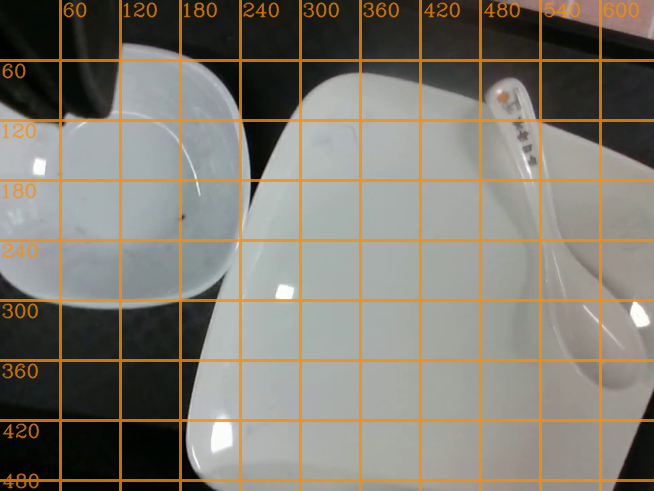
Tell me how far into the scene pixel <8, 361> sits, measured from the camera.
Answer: 32.6 cm
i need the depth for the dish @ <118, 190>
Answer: 31.8 cm
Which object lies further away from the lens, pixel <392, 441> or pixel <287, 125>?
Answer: pixel <392, 441>
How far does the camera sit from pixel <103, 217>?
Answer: 31.9 cm
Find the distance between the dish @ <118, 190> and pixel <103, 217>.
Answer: 1.6 cm
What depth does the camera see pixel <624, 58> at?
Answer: 33.7 cm
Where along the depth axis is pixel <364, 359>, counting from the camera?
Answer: 34.7 cm
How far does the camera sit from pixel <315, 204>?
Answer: 32.9 cm
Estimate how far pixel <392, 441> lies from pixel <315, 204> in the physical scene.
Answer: 14.2 cm
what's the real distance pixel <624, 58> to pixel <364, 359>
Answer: 21.3 cm
